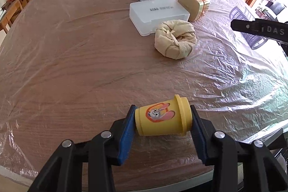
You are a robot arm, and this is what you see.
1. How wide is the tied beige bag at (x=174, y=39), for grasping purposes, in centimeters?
I'd put it at 5.2 centimeters.
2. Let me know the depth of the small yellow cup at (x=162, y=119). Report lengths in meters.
Approximately 0.096 meters.
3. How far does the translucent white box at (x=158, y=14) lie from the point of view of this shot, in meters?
About 0.169 meters from the camera.
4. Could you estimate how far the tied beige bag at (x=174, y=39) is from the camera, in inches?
Close to 5.9 inches.
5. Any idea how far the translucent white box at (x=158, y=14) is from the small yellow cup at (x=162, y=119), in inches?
About 5.4 inches, straight-line.
